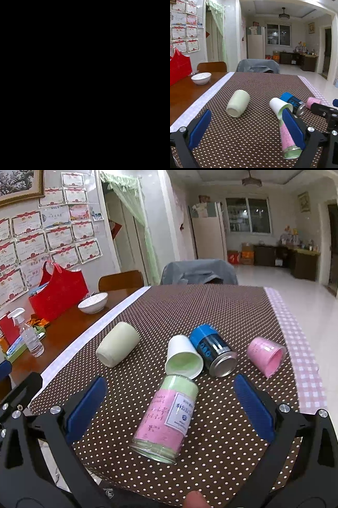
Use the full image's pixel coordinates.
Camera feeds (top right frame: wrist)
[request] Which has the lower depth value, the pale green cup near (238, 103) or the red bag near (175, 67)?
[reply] pale green cup
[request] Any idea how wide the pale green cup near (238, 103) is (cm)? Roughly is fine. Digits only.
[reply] 8
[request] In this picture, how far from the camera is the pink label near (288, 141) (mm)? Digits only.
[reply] 204
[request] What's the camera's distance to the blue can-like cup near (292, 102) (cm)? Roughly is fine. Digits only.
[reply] 36
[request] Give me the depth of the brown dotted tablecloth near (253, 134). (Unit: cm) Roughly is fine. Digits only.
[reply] 28
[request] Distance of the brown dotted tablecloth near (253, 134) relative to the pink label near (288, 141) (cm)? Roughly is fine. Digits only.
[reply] 12
